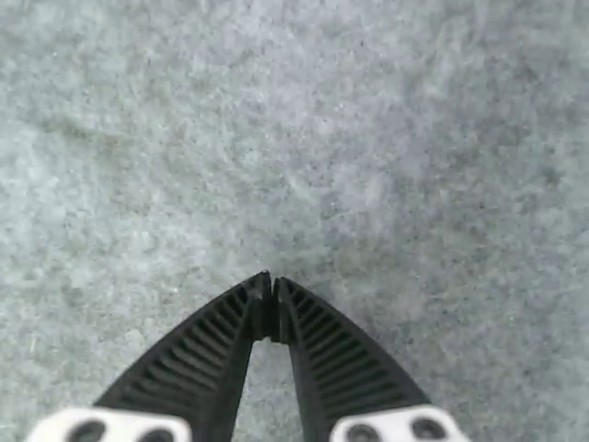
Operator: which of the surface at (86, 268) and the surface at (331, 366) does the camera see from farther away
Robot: surface at (86, 268)
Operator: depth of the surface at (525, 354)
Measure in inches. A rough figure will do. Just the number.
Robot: 5
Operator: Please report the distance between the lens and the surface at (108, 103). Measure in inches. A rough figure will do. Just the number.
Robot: 5
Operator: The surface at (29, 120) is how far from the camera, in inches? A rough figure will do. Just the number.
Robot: 5
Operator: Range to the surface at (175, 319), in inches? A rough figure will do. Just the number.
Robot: 5
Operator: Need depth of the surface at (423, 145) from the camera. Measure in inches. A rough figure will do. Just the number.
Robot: 5
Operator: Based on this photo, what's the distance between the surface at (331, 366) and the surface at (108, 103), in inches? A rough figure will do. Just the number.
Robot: 4
